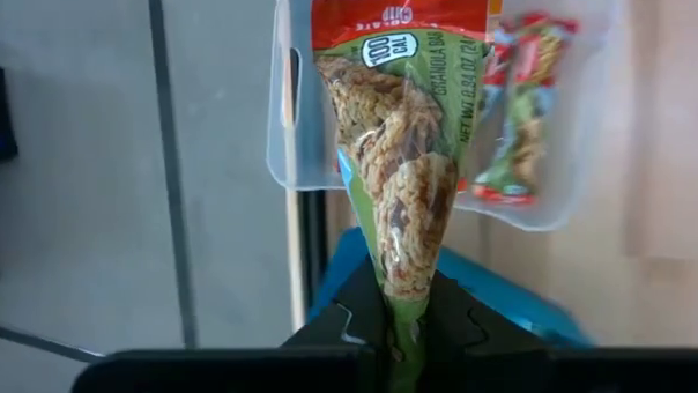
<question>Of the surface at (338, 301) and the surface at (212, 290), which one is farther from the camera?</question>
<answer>the surface at (212, 290)</answer>
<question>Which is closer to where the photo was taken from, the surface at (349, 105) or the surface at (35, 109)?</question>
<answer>the surface at (349, 105)</answer>
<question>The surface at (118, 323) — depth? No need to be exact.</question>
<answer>roughly 1.8 m</answer>
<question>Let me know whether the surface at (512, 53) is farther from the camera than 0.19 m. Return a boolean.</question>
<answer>true</answer>
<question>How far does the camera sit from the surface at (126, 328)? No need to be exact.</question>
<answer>roughly 1.7 m</answer>
